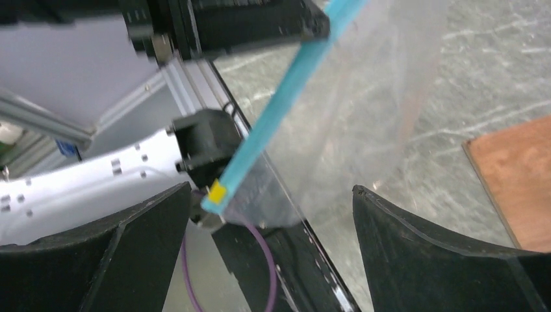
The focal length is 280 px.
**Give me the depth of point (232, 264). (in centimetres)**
approximately 39.5 centimetres

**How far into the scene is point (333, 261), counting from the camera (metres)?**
approximately 0.363 metres

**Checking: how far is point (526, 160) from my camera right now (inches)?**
approximately 12.7 inches

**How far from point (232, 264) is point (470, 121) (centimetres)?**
approximately 37.4 centimetres

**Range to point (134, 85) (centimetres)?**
approximately 56.1 centimetres

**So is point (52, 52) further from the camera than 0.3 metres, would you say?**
yes

